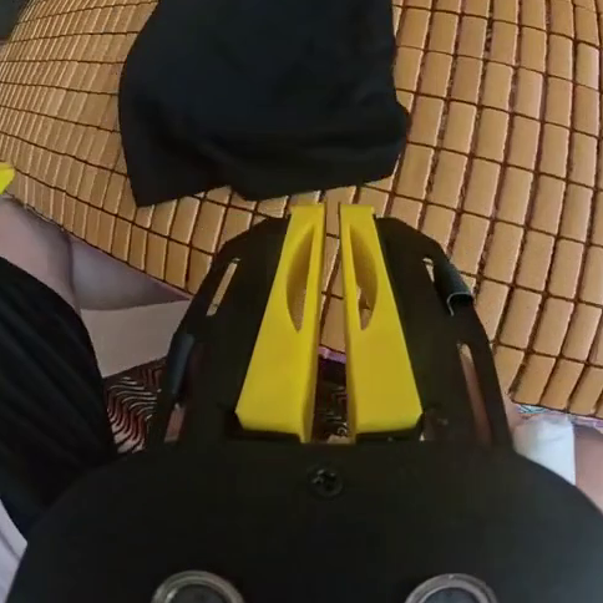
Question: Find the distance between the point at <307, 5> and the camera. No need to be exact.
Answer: 23 centimetres

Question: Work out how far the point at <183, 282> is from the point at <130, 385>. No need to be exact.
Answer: 25 centimetres

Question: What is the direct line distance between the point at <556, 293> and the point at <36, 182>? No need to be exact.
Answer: 57 centimetres

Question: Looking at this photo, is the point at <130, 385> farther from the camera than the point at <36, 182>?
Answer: yes

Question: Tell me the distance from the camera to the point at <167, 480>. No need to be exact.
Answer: 5 centimetres

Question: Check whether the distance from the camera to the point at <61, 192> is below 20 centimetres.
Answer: no

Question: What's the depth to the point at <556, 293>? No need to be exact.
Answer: 21 centimetres

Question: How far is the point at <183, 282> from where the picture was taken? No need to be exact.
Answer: 30 centimetres

